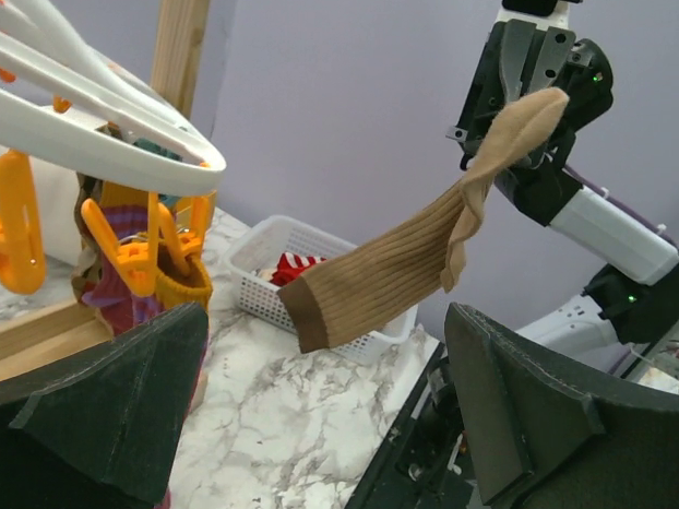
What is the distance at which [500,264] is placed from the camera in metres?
0.862

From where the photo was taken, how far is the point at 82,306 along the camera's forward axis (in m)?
0.627

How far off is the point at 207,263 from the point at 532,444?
85.8 centimetres

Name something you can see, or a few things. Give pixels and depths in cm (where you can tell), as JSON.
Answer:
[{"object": "white slatted basket", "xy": [258, 255], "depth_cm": 86.8}, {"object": "red-and-white striped sock", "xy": [299, 265]}]

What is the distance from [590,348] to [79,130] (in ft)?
1.991

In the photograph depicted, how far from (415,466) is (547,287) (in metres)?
0.443

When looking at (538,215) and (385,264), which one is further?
(538,215)

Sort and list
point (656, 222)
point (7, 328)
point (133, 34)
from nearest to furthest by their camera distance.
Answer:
point (7, 328), point (656, 222), point (133, 34)

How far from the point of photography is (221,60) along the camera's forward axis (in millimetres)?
983

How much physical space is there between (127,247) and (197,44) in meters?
0.270

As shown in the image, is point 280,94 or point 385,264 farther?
point 280,94

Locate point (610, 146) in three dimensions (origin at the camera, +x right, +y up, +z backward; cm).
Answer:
(44.9, 17.8, -69.9)

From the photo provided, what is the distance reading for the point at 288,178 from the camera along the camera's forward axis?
1.018 metres

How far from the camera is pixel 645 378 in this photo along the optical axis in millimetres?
923

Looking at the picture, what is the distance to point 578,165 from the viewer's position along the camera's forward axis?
0.730 meters

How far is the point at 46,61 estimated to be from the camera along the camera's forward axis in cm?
23.3

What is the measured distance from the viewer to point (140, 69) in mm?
819

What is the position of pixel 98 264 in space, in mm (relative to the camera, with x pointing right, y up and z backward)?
(-281, -12, -498)
